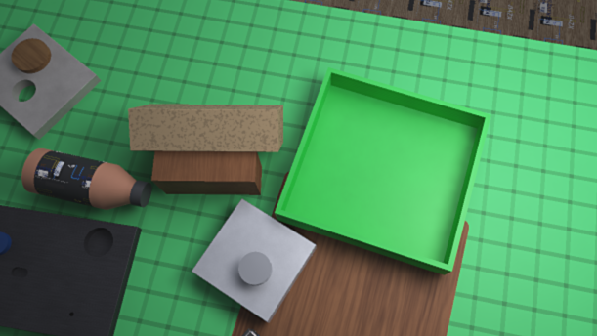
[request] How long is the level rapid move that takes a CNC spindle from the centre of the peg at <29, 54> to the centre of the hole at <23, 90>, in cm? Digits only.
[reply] 4.8
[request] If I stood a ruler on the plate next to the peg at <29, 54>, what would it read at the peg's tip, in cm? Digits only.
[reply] 0.9
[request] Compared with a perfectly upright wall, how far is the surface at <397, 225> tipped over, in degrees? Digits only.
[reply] 90
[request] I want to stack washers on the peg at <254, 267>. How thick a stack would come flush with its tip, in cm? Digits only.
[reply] 1.3
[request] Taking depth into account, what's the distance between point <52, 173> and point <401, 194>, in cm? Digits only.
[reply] 40.4
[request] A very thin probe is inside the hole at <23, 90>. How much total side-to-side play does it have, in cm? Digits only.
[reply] 3.1
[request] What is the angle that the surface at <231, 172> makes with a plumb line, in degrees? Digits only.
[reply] 90
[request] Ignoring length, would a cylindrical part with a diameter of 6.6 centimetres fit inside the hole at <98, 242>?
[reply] No.
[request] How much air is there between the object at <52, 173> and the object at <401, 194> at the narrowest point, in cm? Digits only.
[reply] 15.3
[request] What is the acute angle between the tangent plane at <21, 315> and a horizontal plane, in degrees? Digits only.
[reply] 0
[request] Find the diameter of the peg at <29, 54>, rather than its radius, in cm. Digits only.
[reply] 4.7
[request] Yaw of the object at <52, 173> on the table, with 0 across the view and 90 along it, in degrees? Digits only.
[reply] 13
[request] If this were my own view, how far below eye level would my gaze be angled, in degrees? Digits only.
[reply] 72
